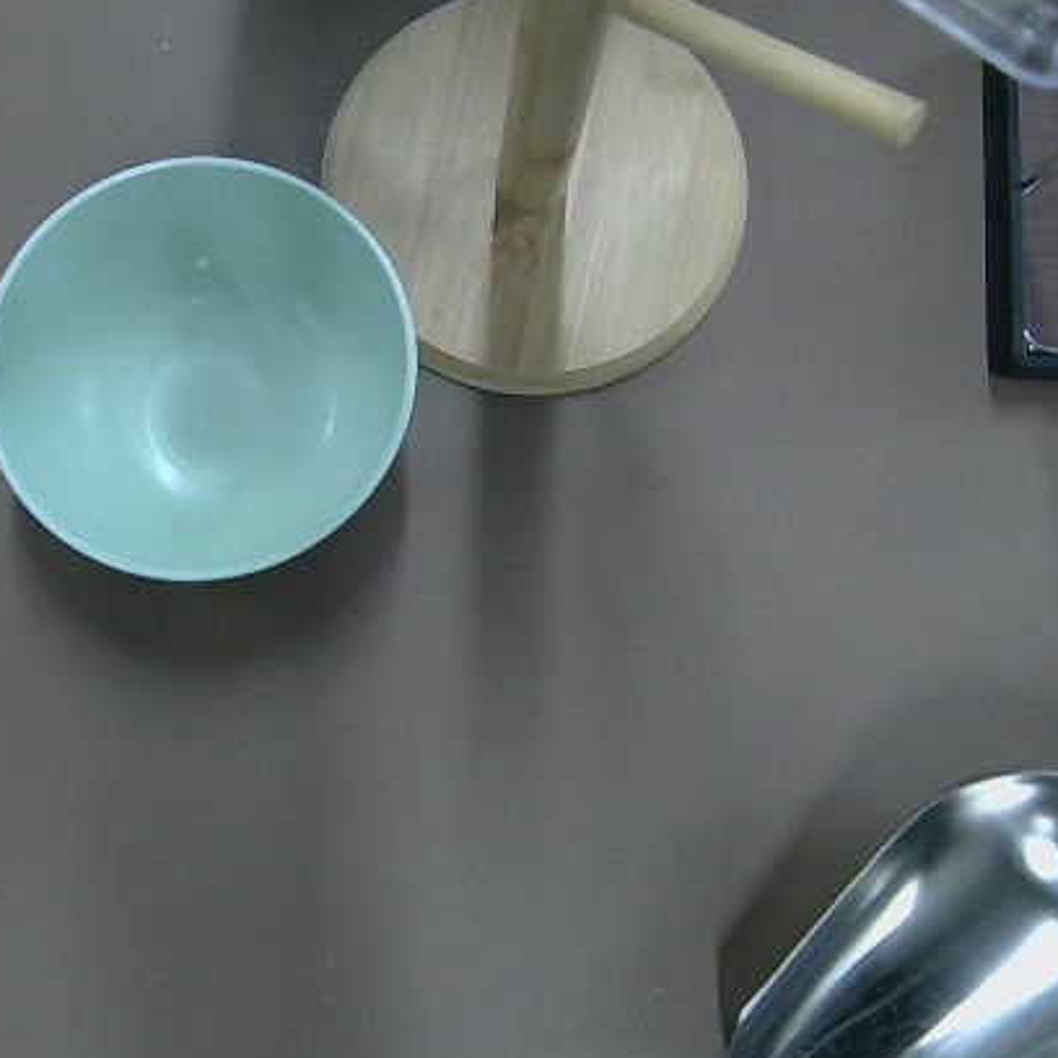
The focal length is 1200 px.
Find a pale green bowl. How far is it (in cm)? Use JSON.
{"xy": [198, 374], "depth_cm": 41.8}
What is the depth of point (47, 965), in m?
0.39
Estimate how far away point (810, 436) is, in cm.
41.8
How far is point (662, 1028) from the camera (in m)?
0.39
